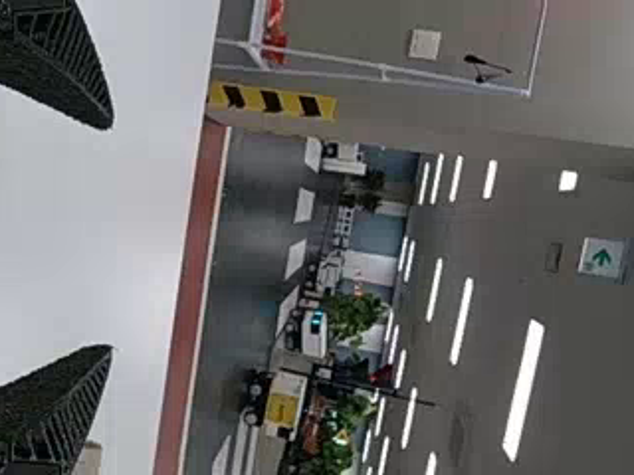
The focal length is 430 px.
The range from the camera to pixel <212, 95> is 2.10 m.
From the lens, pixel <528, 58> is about 1.90 m away.
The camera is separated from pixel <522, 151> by 2.25 m.
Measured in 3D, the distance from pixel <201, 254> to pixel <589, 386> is 2.78 m.
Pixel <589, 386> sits 3.00 m from the camera.
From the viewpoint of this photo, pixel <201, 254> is 2.96 m away.
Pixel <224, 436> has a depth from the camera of 4.55 m.
